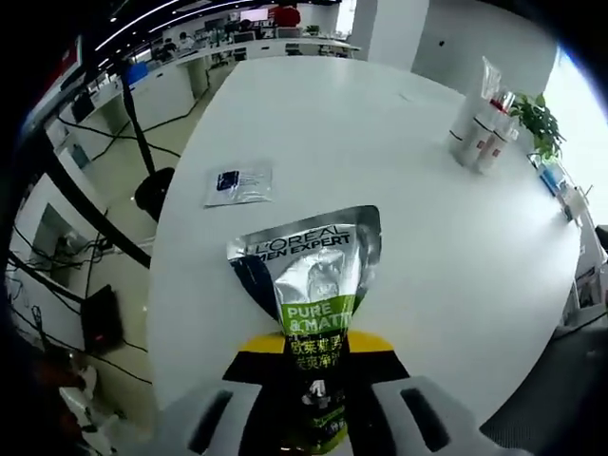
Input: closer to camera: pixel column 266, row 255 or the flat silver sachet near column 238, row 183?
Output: Pixel column 266, row 255.
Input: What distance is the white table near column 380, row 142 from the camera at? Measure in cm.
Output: Its depth is about 22.0cm.
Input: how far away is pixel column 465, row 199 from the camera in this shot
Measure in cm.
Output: Looks like 18.8cm.
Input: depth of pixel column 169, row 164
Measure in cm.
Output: Approximately 124.0cm.
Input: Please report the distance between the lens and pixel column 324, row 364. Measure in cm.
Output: Close to 8.7cm.
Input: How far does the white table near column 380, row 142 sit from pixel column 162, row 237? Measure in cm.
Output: My estimate is 25.6cm.
